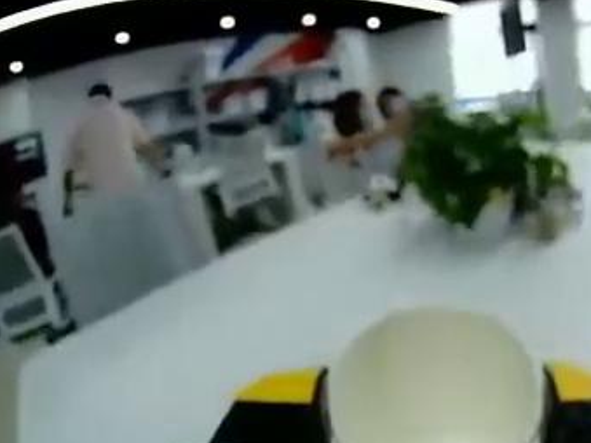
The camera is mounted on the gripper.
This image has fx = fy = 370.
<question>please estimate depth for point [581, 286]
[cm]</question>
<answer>Around 47.9 cm.</answer>
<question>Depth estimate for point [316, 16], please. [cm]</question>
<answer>Estimated at 545.5 cm.</answer>
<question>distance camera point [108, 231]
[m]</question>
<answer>I'd estimate 0.927 m.</answer>
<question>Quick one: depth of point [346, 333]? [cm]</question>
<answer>58.5 cm, roughly.</answer>
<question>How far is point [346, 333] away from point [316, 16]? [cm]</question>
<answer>approx 598.8 cm</answer>
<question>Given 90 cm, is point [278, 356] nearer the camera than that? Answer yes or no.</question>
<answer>Yes</answer>
